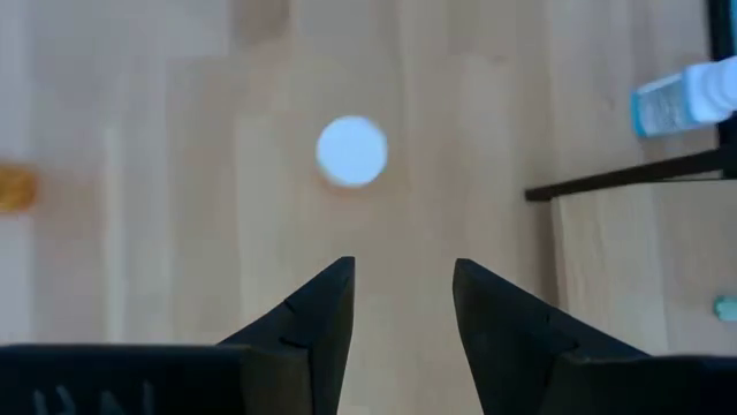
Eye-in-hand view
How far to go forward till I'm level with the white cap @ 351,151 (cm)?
14.2 centimeters

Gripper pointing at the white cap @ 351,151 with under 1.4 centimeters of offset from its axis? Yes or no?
No

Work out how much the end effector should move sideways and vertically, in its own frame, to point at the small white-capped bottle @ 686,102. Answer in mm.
250 millimeters to the right, 36 millimeters up

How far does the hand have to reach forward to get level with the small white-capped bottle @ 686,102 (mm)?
221 millimeters

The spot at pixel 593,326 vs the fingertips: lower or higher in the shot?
Lower

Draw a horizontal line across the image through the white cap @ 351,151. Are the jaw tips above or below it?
Below

